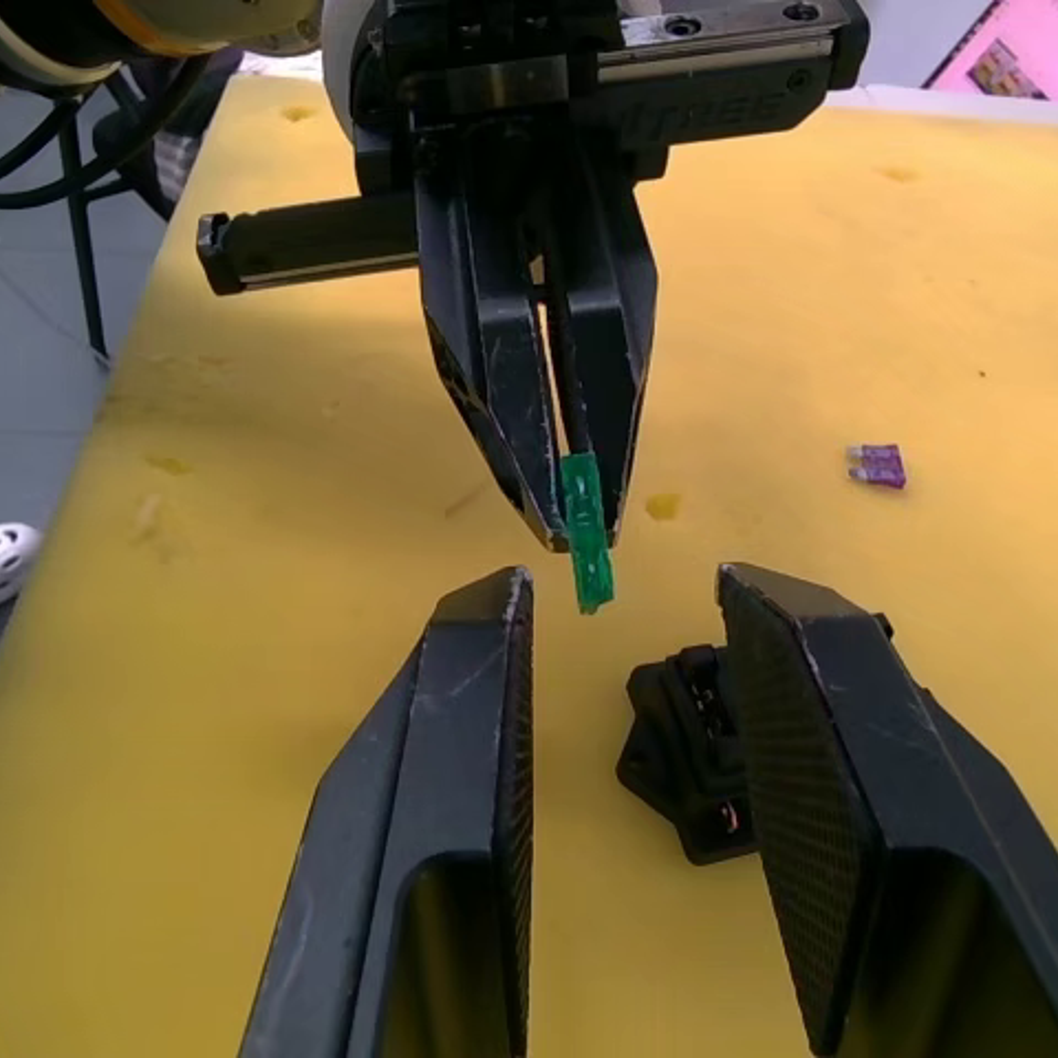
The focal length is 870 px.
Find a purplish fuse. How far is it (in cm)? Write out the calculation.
Location: (878, 463)
Edges: (847, 466), (902, 466)
Span in pixels = 902 − 847 = 55 px
Real span ≈ 1.9 cm
Depth = focal length × real span ÷ span in pixels = 870 × 1.9 ÷ 55 = 30.1 cm
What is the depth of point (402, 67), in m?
0.133
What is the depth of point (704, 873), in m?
0.195
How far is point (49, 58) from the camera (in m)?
0.238
